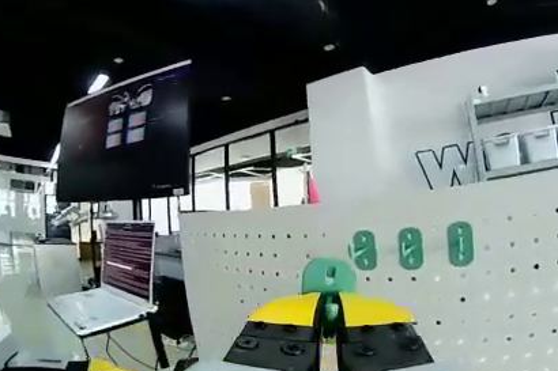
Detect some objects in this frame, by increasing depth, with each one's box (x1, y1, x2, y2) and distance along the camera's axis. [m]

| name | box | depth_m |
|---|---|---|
| laptop | [48, 222, 157, 337] | 0.627 |
| black wall-mounted screen | [57, 61, 191, 202] | 0.650 |
| white storage bin | [483, 133, 521, 170] | 1.824 |

